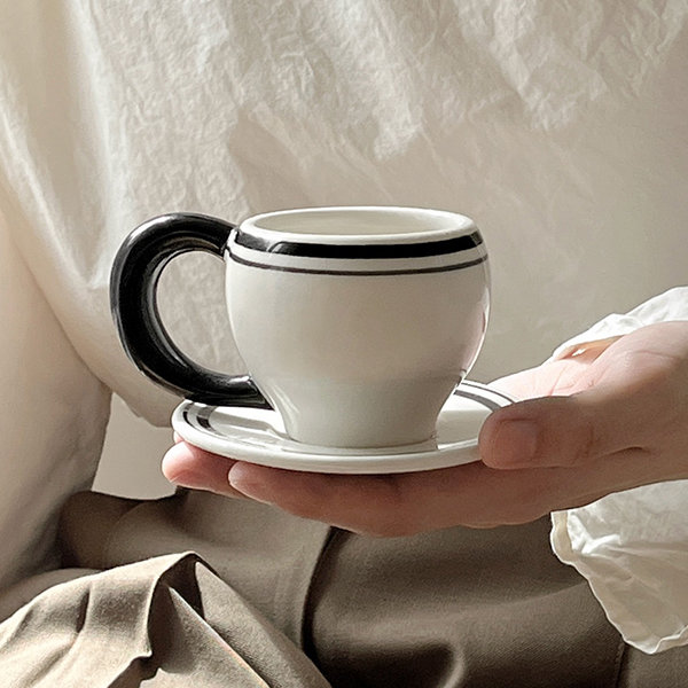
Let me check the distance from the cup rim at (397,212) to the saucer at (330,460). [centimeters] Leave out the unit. 10.0
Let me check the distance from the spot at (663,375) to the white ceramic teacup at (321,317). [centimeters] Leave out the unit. 12.2
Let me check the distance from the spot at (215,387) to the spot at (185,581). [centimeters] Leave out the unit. 12.7
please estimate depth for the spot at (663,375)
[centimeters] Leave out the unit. 61.2
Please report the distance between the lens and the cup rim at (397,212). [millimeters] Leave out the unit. 626
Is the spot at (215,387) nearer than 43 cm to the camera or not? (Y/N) N
